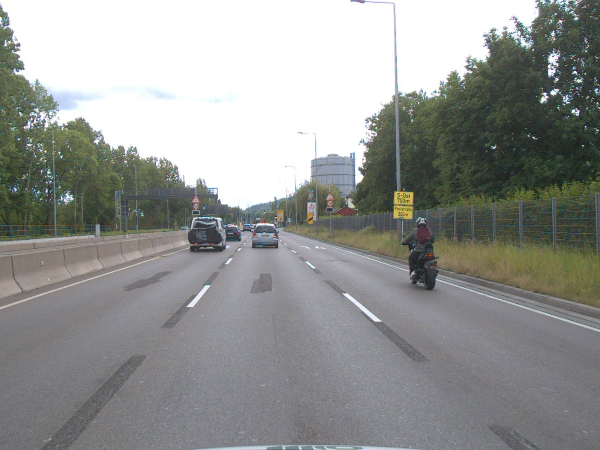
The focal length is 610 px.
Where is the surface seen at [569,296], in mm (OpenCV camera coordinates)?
(5223, 1312, 11902)

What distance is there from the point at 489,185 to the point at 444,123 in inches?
293

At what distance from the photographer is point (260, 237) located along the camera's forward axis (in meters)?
39.2

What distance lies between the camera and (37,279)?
13963 mm

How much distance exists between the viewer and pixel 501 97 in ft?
121

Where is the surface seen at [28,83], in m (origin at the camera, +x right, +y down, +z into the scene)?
(-24.96, -12.45, 54.94)

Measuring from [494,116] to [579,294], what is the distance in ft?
83.0

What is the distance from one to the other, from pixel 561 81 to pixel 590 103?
7128mm

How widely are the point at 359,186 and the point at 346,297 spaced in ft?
220

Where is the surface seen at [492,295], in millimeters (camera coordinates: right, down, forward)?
(4277, 1488, 13616)

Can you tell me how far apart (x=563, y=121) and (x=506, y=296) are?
22299 mm

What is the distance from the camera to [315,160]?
224 feet

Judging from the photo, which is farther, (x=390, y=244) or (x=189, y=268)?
(x=390, y=244)

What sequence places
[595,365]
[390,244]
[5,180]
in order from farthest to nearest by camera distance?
[5,180]
[390,244]
[595,365]

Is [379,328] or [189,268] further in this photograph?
[189,268]

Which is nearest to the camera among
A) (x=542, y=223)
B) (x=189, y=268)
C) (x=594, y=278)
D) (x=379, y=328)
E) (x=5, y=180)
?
(x=379, y=328)

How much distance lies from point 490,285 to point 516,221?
33.5 feet

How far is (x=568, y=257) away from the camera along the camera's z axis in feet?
50.0

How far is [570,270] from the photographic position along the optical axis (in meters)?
14.6

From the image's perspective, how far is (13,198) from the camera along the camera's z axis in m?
65.8

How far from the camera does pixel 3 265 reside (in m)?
12.4

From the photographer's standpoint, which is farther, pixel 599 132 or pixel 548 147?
pixel 548 147

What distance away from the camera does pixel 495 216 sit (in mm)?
23943
